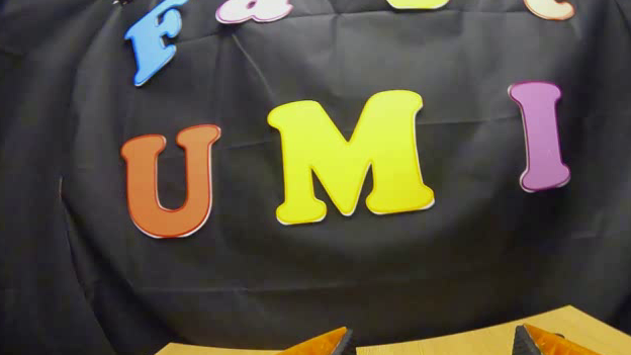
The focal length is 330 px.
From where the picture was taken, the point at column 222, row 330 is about 71.1 centimeters away.
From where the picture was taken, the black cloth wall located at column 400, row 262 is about 63.3 centimeters away.
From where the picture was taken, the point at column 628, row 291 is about 48.2 centimeters away.
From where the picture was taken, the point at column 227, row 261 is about 70.9 centimeters away.
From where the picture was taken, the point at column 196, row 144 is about 74.4 centimeters away.
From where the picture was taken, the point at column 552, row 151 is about 57.6 centimeters away.
